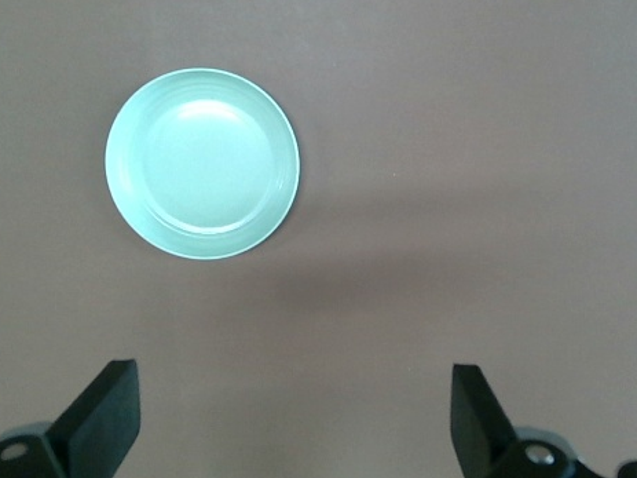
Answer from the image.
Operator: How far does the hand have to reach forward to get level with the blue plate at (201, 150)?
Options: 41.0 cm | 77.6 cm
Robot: 41.0 cm
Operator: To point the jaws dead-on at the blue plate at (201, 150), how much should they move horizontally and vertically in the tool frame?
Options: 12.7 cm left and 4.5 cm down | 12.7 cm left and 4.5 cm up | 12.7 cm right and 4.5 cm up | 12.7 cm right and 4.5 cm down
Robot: 12.7 cm left and 4.5 cm up
